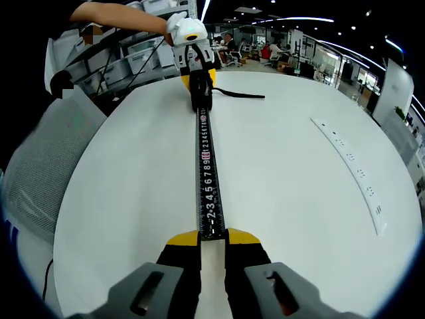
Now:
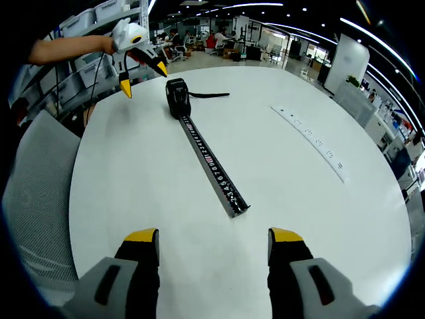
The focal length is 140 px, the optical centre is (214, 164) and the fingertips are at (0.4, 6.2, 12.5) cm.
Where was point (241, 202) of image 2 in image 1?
[219, 221]
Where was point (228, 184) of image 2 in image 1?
[214, 192]
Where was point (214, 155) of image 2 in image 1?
[214, 151]
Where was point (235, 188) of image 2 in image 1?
[220, 200]
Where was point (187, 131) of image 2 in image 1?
[197, 122]
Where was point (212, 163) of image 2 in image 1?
[208, 161]
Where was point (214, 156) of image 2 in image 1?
[214, 153]
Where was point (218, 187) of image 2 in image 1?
[199, 192]
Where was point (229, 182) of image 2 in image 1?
[216, 190]
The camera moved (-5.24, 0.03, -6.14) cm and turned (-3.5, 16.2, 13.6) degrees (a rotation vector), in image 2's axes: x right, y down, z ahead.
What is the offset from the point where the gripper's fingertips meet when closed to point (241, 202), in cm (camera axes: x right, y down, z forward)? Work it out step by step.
Same point in image 1: (219, 221)
Lens distortion: small
Corrected for the turn = (219, 221) rotated by (3.5, -16.2, -13.6) degrees = (192, 214)
Shift in x = 192 - 241 = -49 px
Pixels from centre = 192 - 214 = -22 px
Depth = (focal length * move right - pixels from centre * move ahead) / shift = (140 * (-5.24) - (-22) * (-6.14)) / (-49) = (-733.6 - 135.08) / (-49) = -868.68 / (-49) = 17.7 cm
Right of the camera ~ 3.5 cm
Down from the camera ~ 5.0 cm
From the fingertips = (right, down, depth) - fingertips = (3.5, 5.0, 17.7) - (0.4, 6.2, 12.5) = (3.1, -1.2, 5.2) cm
Between the fingers? no
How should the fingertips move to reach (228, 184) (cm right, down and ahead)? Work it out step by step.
Same point in image 1: (214, 192)
Lens distortion: small
Corrected for the turn = (214, 192) rotated by (3.5, -16.2, -13.6) degrees = (180, 188)
Shift in x = 180 - 228 = -48 px
Pixels from centre = 180 - 214 = -34 px
Depth = (focal length * move right - pixels from centre * move ahead) / shift = (140 * (-5.24) - (-34) * (-6.14)) / (-48) = (-733.6 - 208.76) / (-48) = -942.36 / (-48) = 19.6 cm
Right of the camera = (x - centre x) * depth / focal length = (228 - 214) * 19.6 / 140 = 2.0 cm
Down from the camera = (y - centre y) * depth / focal length = (184 - 164) * 19.6 / 140 = 2.8 cm
From the fingertips = (right, down, depth) - fingertips = (2.0, 2.8, 19.6) - (0.4, 6.2, 12.5) = (1.6, -3.4, 7.1) cm
Between the fingers? no
